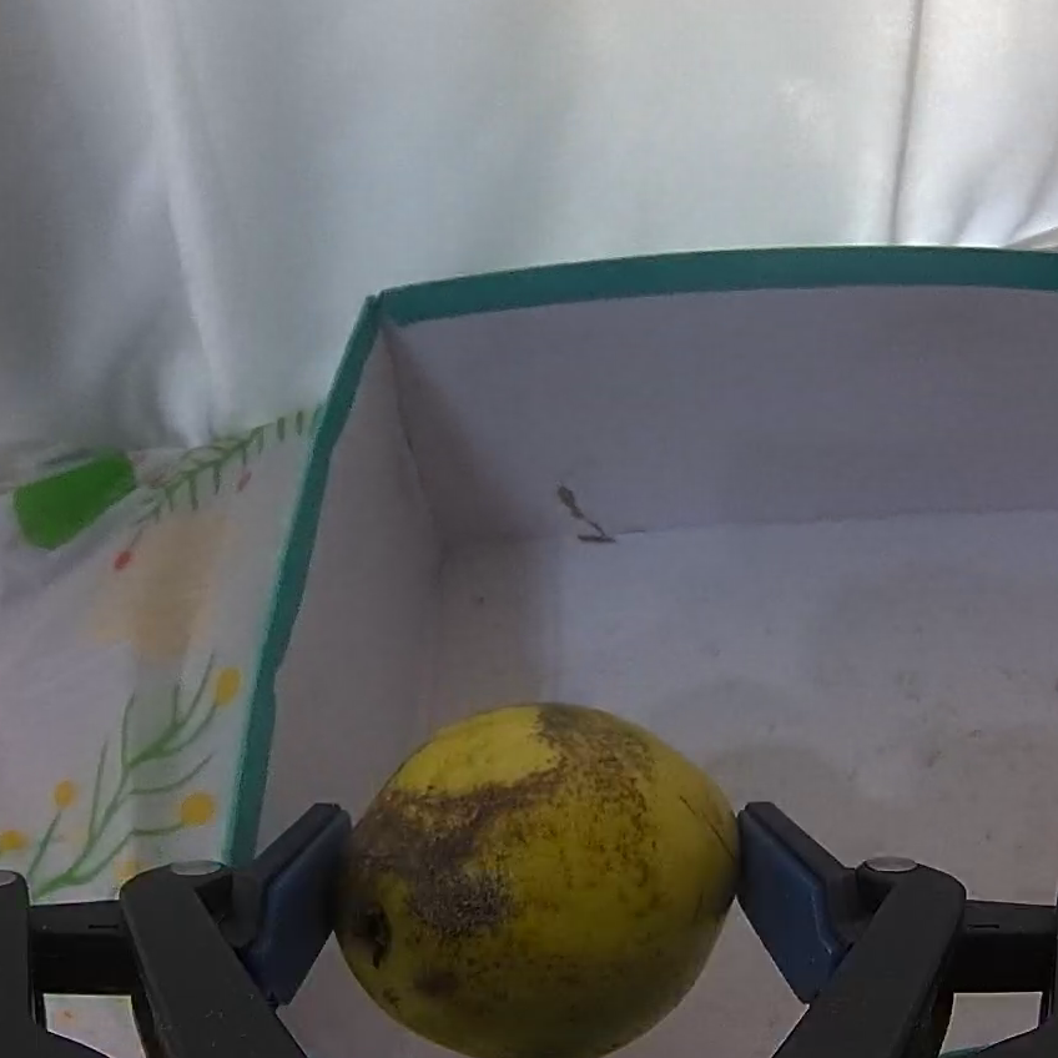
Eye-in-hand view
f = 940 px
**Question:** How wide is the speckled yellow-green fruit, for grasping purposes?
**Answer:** 5.2 cm.

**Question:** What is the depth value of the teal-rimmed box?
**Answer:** 24.8 cm.

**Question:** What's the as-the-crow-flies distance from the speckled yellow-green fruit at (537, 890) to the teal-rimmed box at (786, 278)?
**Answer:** 19.9 cm.

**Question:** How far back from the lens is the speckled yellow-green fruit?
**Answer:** 11.2 cm.

